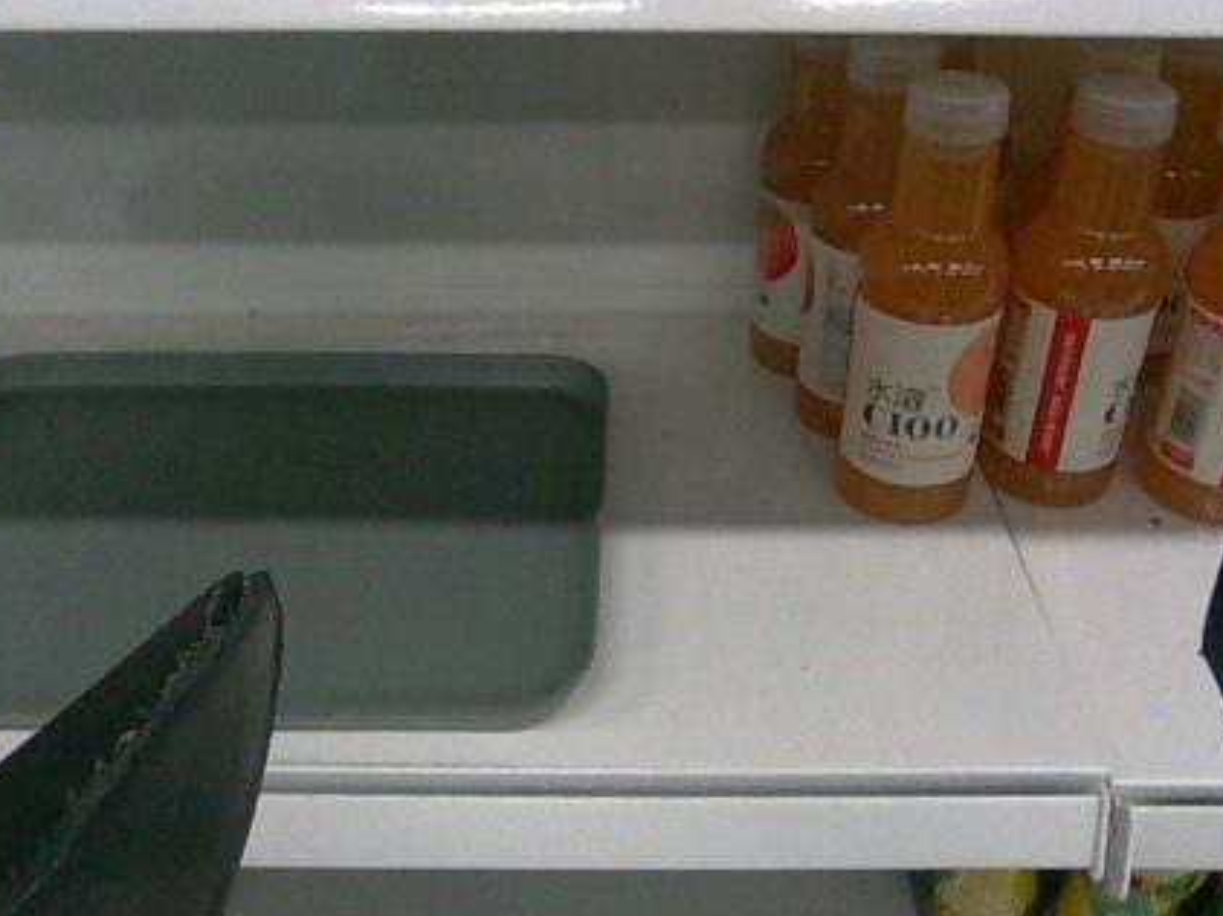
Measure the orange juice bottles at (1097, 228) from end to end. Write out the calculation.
Real size ≈ 19.6 cm
Edges: (1048, 505), (1126, 71)
Size in the image = √((1126 − 1048)² + (505 − 71)²) = 441 px
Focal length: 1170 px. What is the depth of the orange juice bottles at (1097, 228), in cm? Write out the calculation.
Depth = focal length × real size / size in the image = 1170 × 19.6 / 441 = 52.0 cm
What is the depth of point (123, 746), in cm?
7.6
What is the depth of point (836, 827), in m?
0.398
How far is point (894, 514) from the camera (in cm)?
52.2
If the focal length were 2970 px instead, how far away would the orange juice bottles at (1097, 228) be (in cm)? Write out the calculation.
Depth = focal length × real size / size in the image = 2970 × 19.6 / 441 = 132.0 cm
